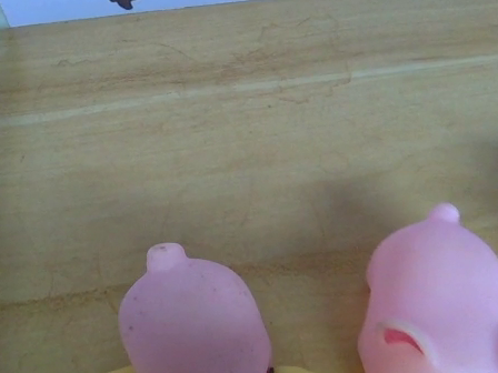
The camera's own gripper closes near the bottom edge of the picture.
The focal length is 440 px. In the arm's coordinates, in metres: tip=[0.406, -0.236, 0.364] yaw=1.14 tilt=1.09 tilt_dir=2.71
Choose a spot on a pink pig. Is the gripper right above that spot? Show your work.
Pink pig: at (190, 358)
Spot straight below the gripper: (211, 360)
Error right in the picture ≈ -0.004 m
Error up in the picture ≈ -0.005 m
Picture right, in the arm's axes = (cos(yaw), sin(yaw)) = (cos(1.14), sin(1.14)) = (0.418, 0.909)
Picture up, in the arm's axes = (-sin(yaw), cos(yaw)) = (-0.909, 0.418)
Move = error right × picture right + error up × picture up = -0.004 × (0.418, 0.909) + (-0.005) × (-0.909, 0.418) = (0.003, -0.006) m
New position = tip + move = (0.406, -0.236) + (0.003, -0.006) = (0.409, -0.242) m
Distance to move = √(0.003² + (-0.006)²) = 0.007 m
Lined up (within 0.02 m)? 0.007 < 0.02, so yes
